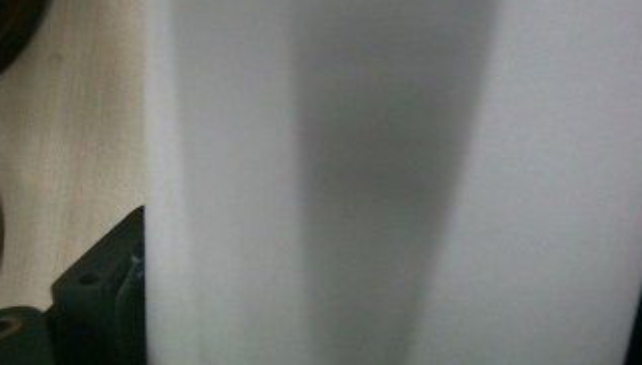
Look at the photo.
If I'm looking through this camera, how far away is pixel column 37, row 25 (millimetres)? 156 mm
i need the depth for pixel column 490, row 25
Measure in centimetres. 4.6 cm
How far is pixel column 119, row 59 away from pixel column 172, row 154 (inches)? 4.8 in
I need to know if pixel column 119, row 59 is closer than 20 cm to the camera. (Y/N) Y
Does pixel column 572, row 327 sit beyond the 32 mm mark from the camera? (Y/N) Y
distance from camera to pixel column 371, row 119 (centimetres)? 4.8 cm
